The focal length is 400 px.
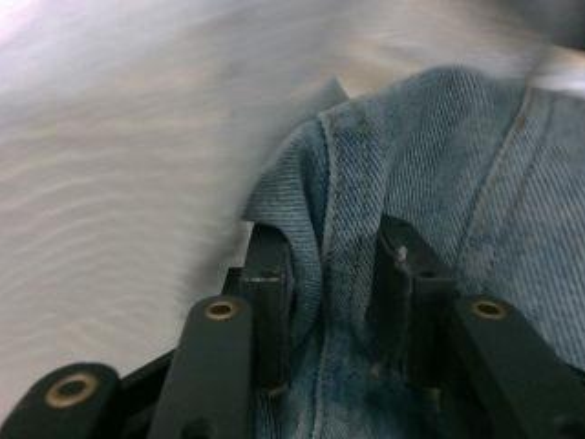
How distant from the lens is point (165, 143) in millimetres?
189

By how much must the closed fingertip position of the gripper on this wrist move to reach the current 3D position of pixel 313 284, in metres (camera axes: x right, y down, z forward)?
(-0.006, 0.008, -0.017)

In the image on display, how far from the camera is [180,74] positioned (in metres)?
0.211

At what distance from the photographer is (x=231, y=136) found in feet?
0.646

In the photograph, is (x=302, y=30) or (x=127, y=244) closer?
(x=127, y=244)

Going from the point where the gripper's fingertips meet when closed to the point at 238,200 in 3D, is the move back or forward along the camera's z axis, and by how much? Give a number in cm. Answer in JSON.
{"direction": "forward", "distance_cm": 6.7}

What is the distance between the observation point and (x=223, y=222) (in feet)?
0.573

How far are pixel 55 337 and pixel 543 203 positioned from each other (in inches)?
6.68

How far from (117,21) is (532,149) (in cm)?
22.1

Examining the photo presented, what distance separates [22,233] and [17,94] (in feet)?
0.244

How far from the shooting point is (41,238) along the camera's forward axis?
16.0cm

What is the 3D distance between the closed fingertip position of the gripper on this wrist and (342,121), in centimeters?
3.6

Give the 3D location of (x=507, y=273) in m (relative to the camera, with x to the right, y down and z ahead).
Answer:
(0.063, 0.016, 0.116)

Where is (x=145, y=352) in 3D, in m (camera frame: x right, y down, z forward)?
(-0.054, 0.049, 0.145)

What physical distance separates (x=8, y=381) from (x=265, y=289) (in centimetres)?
11.7

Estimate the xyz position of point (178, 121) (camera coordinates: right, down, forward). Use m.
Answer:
(-0.056, -0.048, 0.196)

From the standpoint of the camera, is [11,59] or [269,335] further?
[11,59]

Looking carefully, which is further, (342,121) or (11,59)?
(11,59)

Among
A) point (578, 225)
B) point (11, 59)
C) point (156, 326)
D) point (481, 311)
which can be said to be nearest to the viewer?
point (481, 311)

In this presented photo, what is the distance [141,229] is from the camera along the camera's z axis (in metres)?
0.167

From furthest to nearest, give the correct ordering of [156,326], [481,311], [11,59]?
[11,59]
[156,326]
[481,311]

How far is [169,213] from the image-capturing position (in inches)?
6.78

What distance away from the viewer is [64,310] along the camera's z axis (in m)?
0.149

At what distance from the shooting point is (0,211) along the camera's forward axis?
0.161m

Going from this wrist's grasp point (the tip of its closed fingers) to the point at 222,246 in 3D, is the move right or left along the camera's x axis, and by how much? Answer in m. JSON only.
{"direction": "left", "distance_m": 0.041}

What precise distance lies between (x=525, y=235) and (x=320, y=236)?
6.3 centimetres
